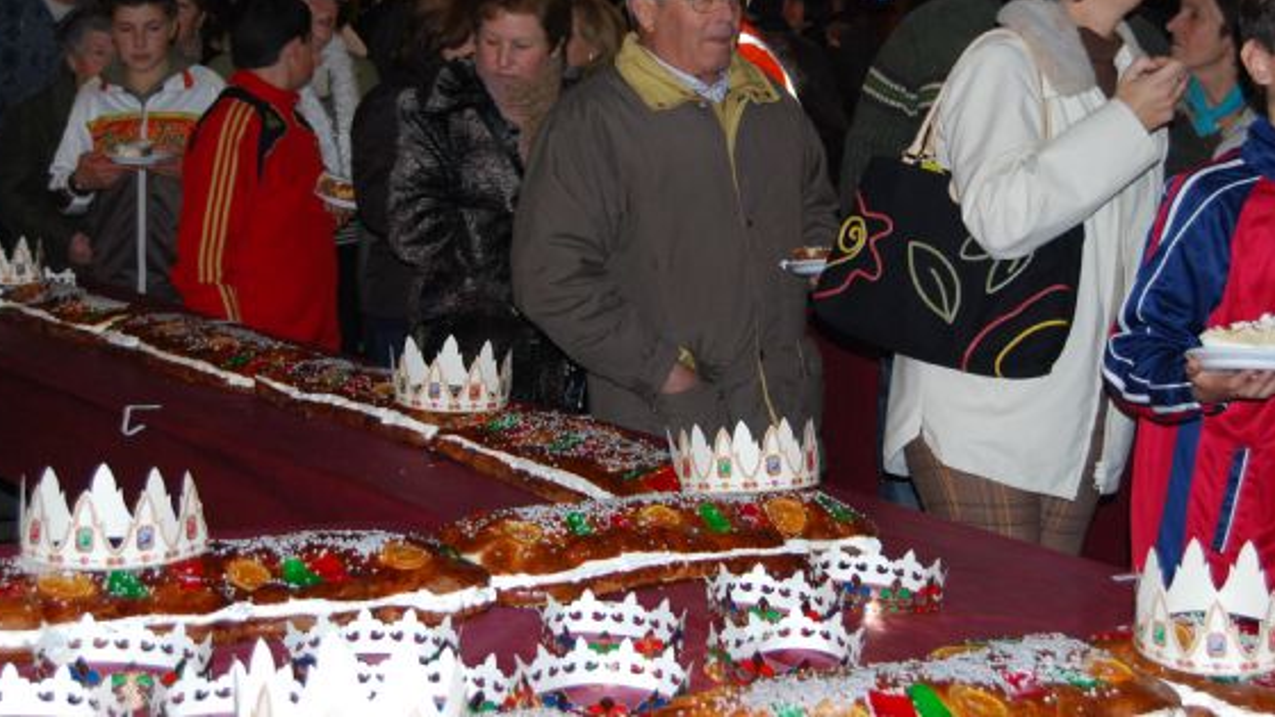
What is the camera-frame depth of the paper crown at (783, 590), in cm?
250.4
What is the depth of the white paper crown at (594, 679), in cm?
223.0
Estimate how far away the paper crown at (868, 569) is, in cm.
279.3
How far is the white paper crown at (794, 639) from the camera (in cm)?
243.6
